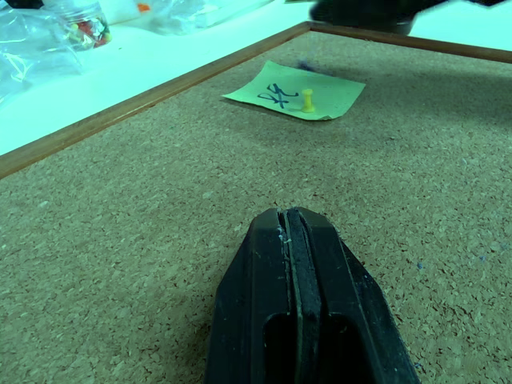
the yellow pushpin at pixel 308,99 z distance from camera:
18.7 cm.
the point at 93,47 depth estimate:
34.5 cm.
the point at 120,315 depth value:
10.0 cm.
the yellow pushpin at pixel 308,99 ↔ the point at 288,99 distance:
1.6 cm.
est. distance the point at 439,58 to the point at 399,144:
13.3 cm.
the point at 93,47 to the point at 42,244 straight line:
30.3 cm.
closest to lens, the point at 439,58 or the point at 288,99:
The point at 288,99.
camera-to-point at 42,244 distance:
12.4 cm.
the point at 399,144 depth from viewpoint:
15.8 cm.
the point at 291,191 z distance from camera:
13.7 cm.
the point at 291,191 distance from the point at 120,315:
8.0 cm.
